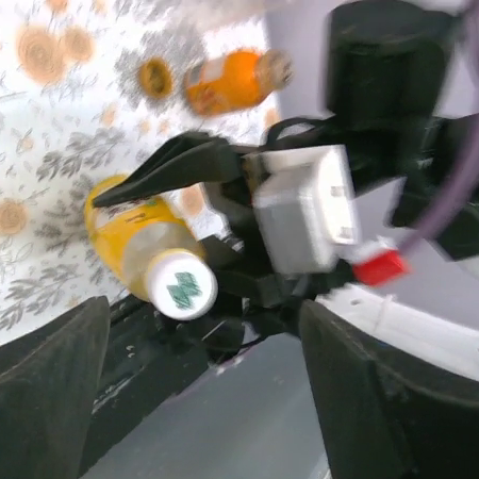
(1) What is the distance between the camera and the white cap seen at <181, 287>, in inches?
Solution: About 7.5 in from the camera.
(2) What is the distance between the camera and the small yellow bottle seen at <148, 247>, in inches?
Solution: About 8.4 in from the camera.
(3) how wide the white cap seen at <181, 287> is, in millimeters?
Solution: The white cap seen at <181, 287>: about 35 mm.
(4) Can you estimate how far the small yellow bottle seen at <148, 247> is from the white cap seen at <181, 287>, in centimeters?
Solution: approx 3.6 cm
